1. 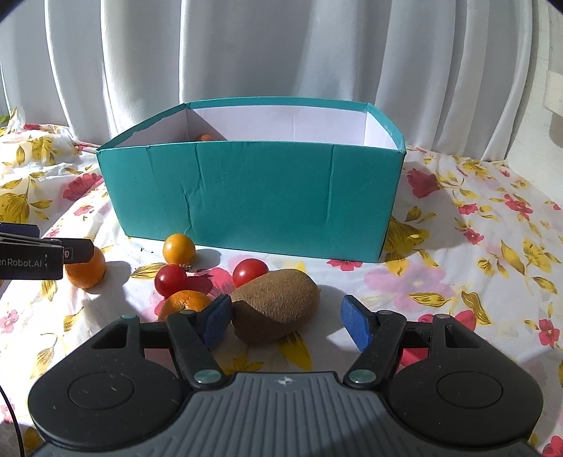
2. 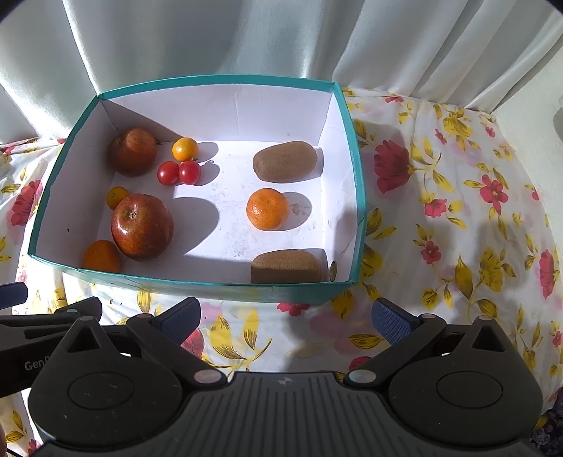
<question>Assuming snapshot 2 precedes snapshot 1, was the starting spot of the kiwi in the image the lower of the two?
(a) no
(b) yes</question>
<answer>a</answer>
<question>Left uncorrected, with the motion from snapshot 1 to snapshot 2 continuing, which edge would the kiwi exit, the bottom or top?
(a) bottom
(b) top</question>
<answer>b</answer>
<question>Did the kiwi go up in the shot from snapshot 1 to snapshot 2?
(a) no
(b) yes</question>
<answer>b</answer>
